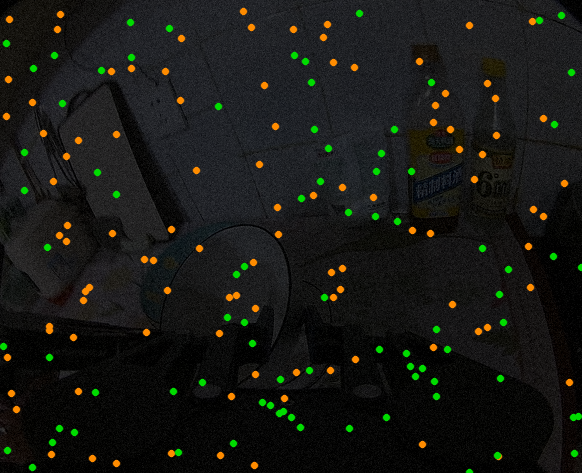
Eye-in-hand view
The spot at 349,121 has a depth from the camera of 34.4 centimetres.
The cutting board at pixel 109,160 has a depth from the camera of 45.7 centimetres.
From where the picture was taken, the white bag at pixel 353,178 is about 36.4 centimetres away.
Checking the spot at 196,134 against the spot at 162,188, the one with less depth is the spot at 196,134.
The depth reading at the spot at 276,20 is 25.6 centimetres.
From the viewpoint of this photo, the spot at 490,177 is 27.1 centimetres away.
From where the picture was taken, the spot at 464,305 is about 26.7 centimetres away.
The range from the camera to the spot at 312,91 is 32.5 centimetres.
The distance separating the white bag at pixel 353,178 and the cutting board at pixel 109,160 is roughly 48.3 centimetres.
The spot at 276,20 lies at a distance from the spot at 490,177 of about 34.6 centimetres.
